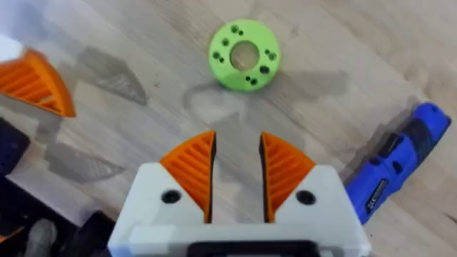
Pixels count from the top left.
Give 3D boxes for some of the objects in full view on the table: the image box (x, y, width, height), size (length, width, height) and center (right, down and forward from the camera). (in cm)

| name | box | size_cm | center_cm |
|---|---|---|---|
| green ring | [209, 19, 72, 72] | [8.6, 8.4, 2.1] | [2.0, -9.2, 33.1] |
| blue electric screwdriver | [346, 103, 105, 120] | [16.6, 4.9, 4.4] | [21.4, 4.1, 34.3] |

